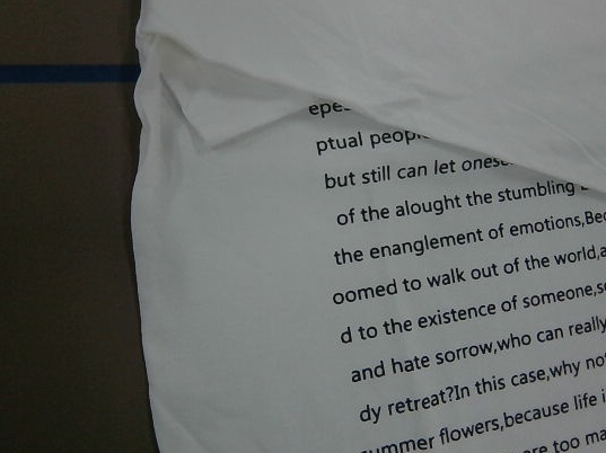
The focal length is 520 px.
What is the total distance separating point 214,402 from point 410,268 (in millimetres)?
133

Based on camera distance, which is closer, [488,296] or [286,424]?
[286,424]

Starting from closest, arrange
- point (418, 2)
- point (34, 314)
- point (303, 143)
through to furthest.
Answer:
1. point (34, 314)
2. point (303, 143)
3. point (418, 2)

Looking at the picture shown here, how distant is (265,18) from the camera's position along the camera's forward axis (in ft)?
1.003

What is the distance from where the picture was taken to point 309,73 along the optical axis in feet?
1.011

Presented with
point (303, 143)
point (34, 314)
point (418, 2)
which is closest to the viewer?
point (34, 314)

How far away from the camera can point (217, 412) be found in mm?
280

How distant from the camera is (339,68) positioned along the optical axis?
31.2cm

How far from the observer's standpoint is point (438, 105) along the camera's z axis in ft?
1.056

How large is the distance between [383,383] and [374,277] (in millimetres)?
60

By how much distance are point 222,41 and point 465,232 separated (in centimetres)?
18.3

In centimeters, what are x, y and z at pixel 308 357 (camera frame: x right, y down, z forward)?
(0.3, 7.3, 29.3)

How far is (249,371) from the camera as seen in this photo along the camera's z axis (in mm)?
286

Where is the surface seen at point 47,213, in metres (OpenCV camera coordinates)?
(-0.133, -0.007, 0.275)

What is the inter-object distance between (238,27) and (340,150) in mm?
92

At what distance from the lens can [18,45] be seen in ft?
0.909

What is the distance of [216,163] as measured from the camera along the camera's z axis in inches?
11.53

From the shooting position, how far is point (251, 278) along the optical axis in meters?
0.292

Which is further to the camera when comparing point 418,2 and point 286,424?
point 418,2

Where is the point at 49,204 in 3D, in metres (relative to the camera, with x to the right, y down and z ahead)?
(-0.133, -0.012, 0.276)

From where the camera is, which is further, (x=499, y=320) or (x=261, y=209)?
(x=499, y=320)

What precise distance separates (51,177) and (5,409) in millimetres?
119

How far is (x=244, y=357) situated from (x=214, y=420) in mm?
36
